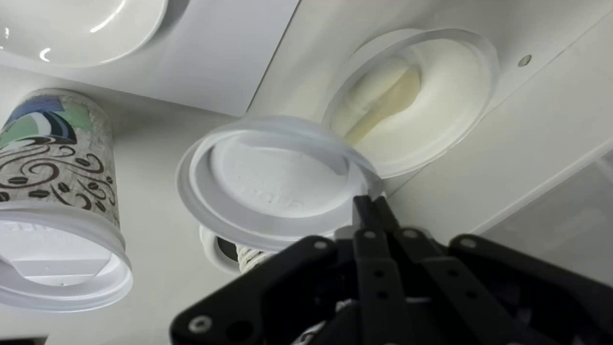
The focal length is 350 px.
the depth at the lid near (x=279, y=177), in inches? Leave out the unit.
7.4
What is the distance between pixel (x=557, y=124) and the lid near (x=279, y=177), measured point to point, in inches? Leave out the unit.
12.6
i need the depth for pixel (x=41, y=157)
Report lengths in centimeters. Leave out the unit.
19.9
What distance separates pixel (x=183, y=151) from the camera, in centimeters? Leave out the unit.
32.4
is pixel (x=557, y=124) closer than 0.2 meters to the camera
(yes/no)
No.
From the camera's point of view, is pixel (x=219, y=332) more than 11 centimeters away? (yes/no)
No.
